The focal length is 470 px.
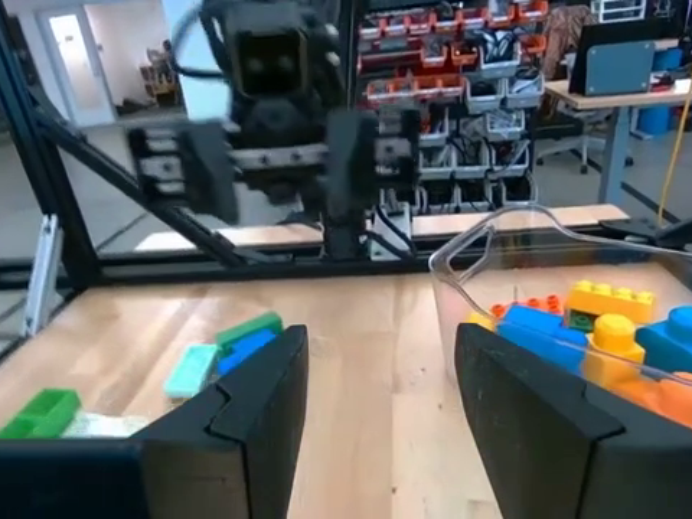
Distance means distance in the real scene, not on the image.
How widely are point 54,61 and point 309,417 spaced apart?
5304 millimetres

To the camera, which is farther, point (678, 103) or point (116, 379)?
point (678, 103)

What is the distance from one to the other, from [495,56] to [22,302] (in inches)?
73.71

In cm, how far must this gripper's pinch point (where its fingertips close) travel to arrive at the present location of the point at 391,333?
36.4

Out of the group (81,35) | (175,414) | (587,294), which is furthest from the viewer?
(81,35)

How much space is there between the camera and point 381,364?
428 mm

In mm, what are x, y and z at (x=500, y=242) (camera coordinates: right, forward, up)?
(185, 560, 20)

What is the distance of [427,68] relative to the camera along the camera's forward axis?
197.6 cm

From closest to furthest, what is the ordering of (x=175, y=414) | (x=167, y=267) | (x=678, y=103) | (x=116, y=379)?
(x=175, y=414)
(x=116, y=379)
(x=167, y=267)
(x=678, y=103)

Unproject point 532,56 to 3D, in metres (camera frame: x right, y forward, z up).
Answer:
(0.754, 1.885, 0.819)

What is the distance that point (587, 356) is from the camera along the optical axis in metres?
0.30

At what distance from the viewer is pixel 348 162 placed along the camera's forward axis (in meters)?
0.28

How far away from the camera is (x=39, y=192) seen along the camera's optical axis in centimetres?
56.0

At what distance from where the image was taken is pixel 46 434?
1.132ft

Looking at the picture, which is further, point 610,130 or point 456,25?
point 610,130

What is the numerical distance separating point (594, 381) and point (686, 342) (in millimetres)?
93

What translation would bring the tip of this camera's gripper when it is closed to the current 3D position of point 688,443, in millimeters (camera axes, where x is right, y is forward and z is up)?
(31, -56, -2)

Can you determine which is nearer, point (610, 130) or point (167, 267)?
point (167, 267)

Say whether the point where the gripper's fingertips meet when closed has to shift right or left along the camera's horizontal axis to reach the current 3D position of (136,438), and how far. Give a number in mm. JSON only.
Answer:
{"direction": "left", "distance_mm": 24}

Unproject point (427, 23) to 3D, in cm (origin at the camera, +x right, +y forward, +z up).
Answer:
(33.3, 190.5, 96.7)

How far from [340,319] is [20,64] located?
454 millimetres

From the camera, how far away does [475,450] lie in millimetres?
331

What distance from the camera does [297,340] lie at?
0.09 metres

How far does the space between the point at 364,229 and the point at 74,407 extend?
14.04 inches

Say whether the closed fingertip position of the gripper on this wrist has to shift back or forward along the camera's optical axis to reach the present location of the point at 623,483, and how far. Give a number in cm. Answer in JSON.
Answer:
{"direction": "back", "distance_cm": 5.7}

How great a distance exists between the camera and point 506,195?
6.966 feet

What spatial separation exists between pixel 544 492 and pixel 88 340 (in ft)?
1.79
